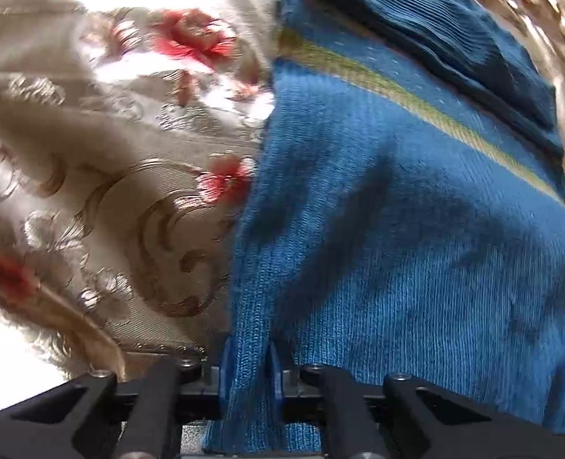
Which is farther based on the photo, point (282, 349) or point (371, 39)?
point (371, 39)

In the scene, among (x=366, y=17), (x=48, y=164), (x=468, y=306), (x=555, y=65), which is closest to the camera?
(x=48, y=164)

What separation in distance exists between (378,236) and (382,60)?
0.132 m

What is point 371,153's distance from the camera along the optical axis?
0.619ft

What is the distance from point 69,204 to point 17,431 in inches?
3.78

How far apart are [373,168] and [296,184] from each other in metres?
0.044

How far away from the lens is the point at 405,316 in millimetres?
182

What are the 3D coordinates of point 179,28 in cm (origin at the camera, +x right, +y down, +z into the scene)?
(-5.2, -10.7, 18.2)

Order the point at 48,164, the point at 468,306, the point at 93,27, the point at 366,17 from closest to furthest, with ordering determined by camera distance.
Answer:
the point at 48,164 < the point at 93,27 < the point at 468,306 < the point at 366,17

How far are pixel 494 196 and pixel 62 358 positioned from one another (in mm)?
246

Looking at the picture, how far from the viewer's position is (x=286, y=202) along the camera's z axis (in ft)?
0.542

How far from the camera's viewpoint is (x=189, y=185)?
0.154 metres

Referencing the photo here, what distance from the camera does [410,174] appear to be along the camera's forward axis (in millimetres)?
197

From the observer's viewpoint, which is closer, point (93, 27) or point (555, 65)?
point (93, 27)

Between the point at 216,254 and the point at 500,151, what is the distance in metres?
0.246

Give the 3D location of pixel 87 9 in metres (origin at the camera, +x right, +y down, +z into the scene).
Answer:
(-0.093, -0.111, 0.155)

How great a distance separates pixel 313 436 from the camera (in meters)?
0.146

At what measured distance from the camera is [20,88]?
131 mm

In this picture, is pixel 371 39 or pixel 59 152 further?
pixel 371 39

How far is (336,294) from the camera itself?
0.173 meters

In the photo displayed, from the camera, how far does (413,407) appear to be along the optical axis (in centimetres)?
7.8

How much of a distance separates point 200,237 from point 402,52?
21.1 cm

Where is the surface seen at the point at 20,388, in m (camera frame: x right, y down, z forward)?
(-0.090, 0.054, 0.105)
